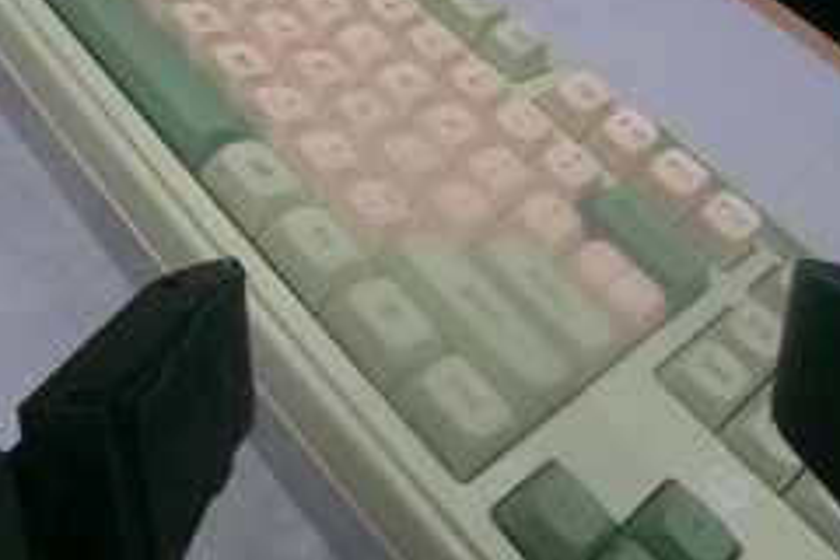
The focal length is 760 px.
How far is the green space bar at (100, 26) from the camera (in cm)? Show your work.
Real span ~ 1.7 cm
Edge pixels: (83, 41), (131, 0)
Apparent span = sqrt((131 - 83)**2 + (41 - 0)**2) = 63 px
Distance from the camera = focal length * real span / apparent span = 760 * 1.7 / 63 = 20.5 cm
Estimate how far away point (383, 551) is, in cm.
15.3
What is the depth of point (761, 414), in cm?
17.3
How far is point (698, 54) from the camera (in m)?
0.37
